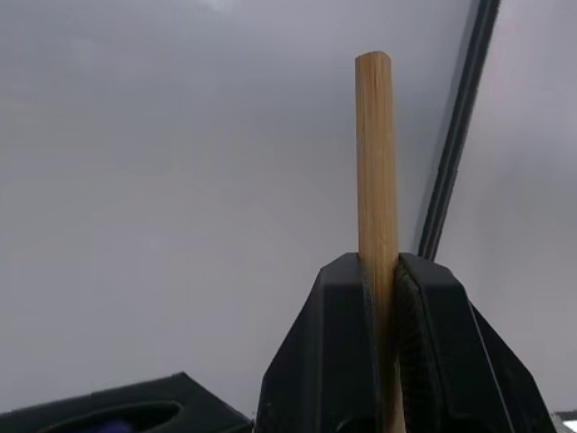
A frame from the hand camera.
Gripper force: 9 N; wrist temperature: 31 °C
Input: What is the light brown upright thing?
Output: It is a wooden stick that looks like a chopstick.
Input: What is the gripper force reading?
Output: The gripper force reading is 9 N.
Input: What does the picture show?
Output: A black gripper holds a light brown wooden stick upright in front of a pale grey surface with a dark strip running across it.
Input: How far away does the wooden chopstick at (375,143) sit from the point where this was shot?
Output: 0.101 meters
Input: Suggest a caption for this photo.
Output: A wooden stick held between black gripper jaws.
